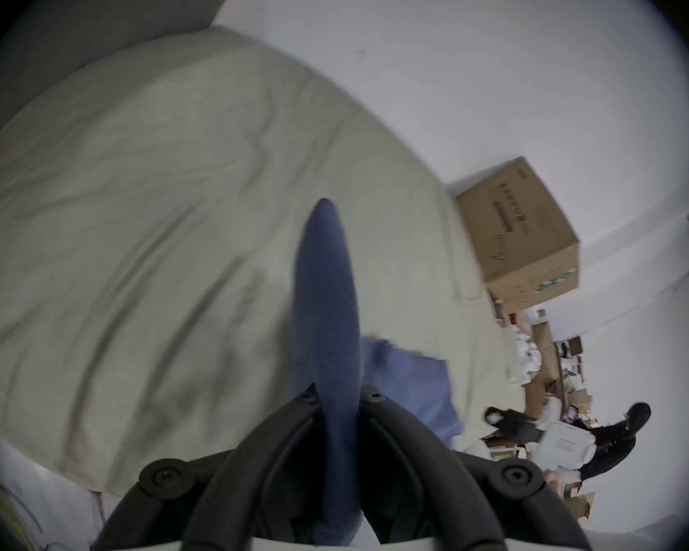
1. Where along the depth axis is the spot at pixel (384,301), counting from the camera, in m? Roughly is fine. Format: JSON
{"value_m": 0.38}
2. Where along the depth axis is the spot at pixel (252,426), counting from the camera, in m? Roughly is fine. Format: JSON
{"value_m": 0.18}
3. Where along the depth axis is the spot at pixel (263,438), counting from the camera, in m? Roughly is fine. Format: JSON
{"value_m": 0.06}
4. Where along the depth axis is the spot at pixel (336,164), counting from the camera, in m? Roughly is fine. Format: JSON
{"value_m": 0.46}
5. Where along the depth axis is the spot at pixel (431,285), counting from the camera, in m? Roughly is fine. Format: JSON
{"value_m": 0.53}
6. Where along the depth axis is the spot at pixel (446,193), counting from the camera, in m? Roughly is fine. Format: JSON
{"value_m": 1.16}
